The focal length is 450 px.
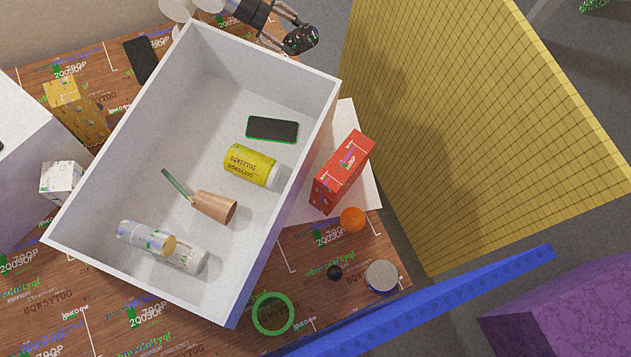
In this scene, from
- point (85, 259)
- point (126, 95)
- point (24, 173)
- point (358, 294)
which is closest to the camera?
point (85, 259)

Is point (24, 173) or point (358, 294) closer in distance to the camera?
point (24, 173)

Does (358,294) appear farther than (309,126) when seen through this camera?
No

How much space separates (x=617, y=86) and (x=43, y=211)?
8.785 feet

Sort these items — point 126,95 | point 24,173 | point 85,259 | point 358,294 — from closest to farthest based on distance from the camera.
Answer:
point 85,259
point 24,173
point 358,294
point 126,95

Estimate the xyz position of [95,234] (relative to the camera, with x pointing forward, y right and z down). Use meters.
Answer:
(1.060, -0.519, 0.133)

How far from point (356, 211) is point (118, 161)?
1.870 ft

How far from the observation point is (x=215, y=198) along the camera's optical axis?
3.595ft

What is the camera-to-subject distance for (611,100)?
2.360 metres

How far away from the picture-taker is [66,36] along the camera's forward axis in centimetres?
126.2

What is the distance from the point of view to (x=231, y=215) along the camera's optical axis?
1142mm

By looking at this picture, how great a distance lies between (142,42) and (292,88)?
0.489 meters

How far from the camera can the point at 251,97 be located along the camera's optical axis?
1.266 meters

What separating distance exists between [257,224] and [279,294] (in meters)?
0.194

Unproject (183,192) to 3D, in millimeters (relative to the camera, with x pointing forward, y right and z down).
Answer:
(1094, -322, 34)

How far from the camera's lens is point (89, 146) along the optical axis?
46.65 inches

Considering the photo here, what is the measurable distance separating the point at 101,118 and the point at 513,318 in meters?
1.505

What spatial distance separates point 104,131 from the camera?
116.1 cm

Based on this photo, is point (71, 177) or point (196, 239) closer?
point (71, 177)

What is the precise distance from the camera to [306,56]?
230.8 cm

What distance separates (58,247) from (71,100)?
34.0cm

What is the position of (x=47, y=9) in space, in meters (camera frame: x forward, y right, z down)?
(1.158, -0.692, -0.437)

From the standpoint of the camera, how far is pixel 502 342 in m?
1.774
